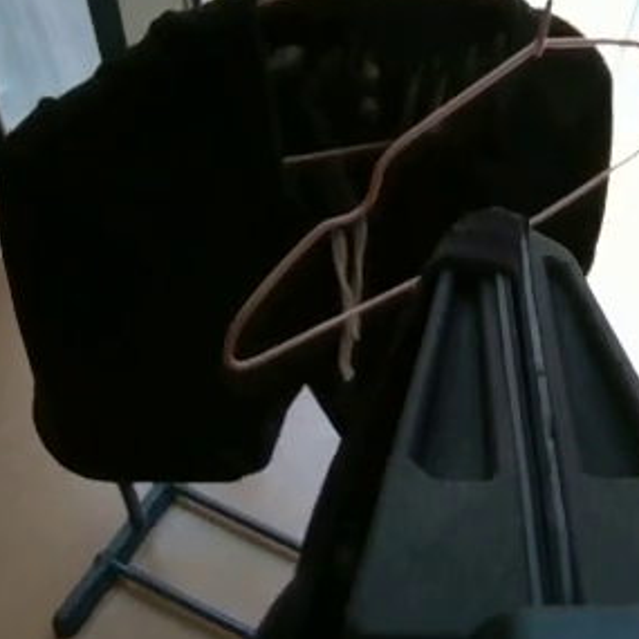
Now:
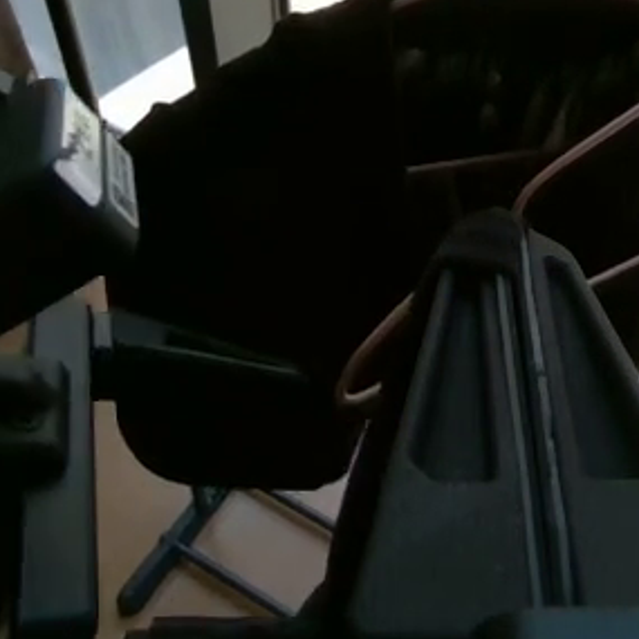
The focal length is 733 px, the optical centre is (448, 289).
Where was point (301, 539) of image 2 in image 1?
[242, 550]
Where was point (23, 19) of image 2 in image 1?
out of view
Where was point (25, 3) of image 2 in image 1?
out of view
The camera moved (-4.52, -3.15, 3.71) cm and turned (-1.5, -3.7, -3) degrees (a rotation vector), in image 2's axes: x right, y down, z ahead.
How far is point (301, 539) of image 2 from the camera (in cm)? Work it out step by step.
Same point in image 1: (242, 550)
Lens distortion: small
Without the rotation = (242, 550) rotated by (1.5, 3.7, 3) degrees = (281, 515)
Shift in y = 515 - 539 = -24 px
Pixels from centre = 515 - 289 = 226 px
Depth = (focal length · move down - pixels from centre · move ahead) / shift = (733 · (-3.15) - 226 · 3.71) / (-24) = (-2308.95 - 838.46) / (-24) = -3147.41 / (-24) = 131.1 cm
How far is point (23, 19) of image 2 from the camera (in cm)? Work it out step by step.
Same point in image 1: out of view, so can't triangulate
Depth ≈ 152.6 cm
